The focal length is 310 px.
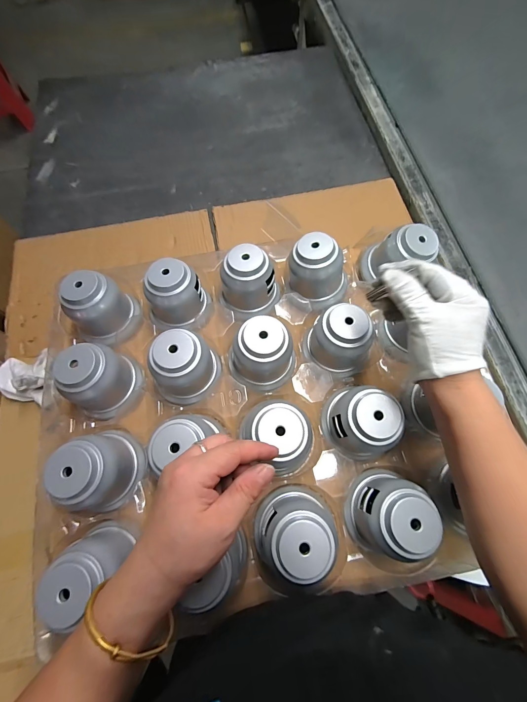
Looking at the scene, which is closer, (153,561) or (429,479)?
(153,561)

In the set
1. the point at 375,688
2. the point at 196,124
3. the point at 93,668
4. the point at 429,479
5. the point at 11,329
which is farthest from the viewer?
the point at 196,124

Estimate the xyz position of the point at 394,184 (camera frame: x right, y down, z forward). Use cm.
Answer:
(29.6, -37.7, 69.0)

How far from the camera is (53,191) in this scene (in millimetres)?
696

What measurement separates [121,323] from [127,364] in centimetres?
6.4

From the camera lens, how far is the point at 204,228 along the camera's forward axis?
0.643m

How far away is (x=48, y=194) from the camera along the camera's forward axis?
2.270 ft

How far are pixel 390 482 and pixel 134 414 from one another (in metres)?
0.323

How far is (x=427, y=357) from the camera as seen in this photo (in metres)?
0.255

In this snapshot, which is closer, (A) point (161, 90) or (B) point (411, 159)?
(B) point (411, 159)

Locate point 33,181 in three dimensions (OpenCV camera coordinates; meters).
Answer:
(-0.534, -0.394, 0.711)

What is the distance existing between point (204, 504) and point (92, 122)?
964 mm

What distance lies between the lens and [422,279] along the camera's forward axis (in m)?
0.266

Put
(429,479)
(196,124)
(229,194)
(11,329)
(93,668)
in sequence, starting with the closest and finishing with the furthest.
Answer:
(93,668) → (429,479) → (11,329) → (229,194) → (196,124)

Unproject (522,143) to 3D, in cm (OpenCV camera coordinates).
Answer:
(71.2, -57.2, 84.1)

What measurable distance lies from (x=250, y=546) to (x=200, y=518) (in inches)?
7.25

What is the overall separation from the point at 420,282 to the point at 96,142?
843mm

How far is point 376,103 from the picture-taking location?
782mm

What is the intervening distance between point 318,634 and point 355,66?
1174mm

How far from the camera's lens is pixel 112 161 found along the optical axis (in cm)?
72.1

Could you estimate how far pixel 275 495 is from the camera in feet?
1.199

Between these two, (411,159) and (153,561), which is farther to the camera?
(411,159)

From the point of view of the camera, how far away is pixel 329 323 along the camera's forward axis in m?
0.360
